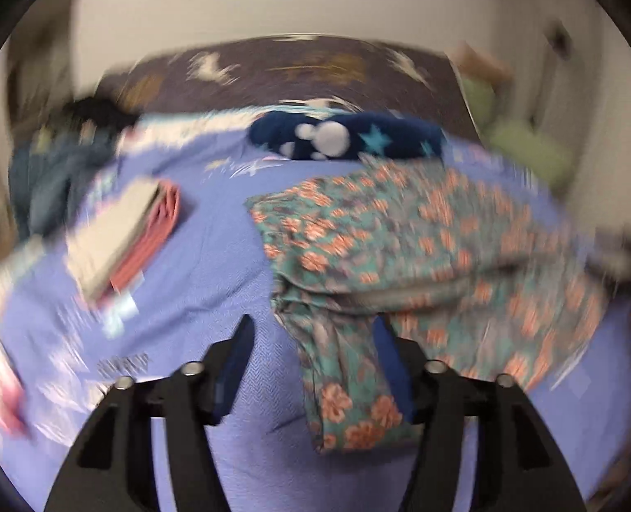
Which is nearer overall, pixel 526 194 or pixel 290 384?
pixel 290 384

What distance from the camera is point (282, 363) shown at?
0.154 meters

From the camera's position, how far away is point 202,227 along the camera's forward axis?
298 mm

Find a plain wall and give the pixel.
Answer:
(236, 17)

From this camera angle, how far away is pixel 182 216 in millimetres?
355

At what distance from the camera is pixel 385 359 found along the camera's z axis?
94 millimetres

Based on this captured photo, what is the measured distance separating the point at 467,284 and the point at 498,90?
1.763 m

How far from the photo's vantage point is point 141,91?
792 mm

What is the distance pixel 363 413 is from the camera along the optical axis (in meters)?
0.115

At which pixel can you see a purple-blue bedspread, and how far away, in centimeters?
(204, 275), 22.1 centimeters

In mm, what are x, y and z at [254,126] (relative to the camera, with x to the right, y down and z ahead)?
(-115, -242, 422)

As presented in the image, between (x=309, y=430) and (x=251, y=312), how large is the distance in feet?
0.320

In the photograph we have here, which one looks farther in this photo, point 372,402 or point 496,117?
point 496,117

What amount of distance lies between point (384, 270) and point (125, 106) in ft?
4.352

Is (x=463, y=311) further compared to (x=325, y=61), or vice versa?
(x=325, y=61)

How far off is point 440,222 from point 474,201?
0.118 meters

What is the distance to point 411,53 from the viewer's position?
3.156ft

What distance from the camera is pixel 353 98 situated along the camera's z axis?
0.913 m

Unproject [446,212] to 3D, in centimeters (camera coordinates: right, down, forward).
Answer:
(16.3, -5.4, 28.3)
